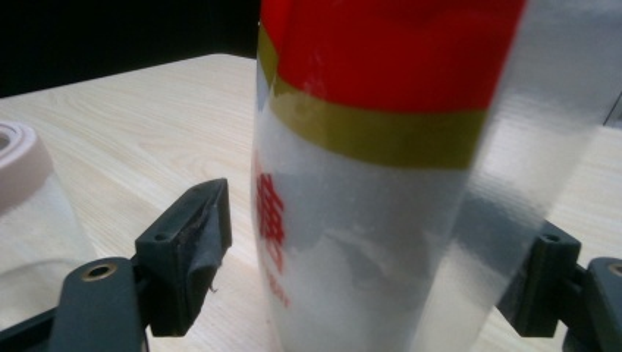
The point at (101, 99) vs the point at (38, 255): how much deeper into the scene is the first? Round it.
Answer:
33 cm
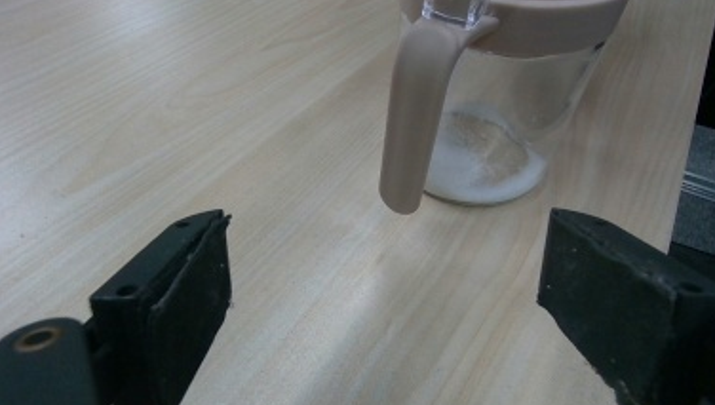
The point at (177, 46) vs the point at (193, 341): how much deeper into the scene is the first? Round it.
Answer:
22 cm
